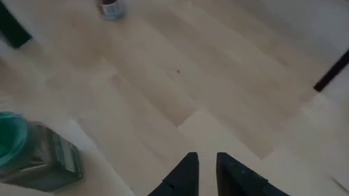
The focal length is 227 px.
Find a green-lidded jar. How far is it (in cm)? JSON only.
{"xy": [18, 152], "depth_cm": 15.9}
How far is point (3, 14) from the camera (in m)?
0.290
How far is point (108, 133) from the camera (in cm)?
27.8
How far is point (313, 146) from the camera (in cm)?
27.2
